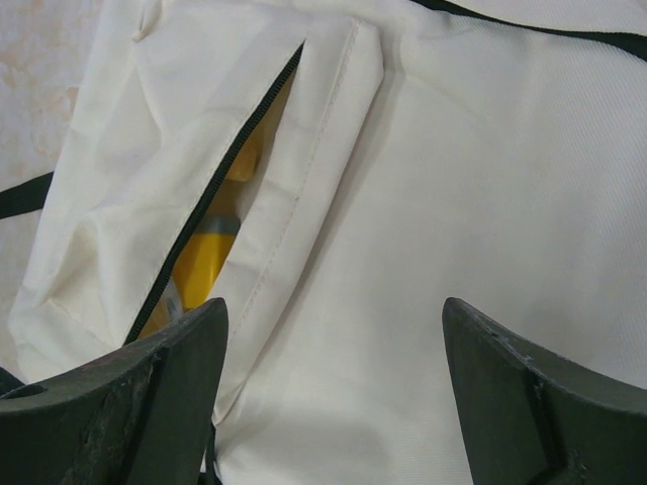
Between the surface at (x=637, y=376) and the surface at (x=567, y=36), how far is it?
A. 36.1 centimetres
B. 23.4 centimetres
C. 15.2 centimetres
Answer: C.
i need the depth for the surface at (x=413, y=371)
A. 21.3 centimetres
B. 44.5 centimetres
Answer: A.
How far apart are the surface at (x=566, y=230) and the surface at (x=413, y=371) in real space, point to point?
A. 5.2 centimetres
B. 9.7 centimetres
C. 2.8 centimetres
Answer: B.
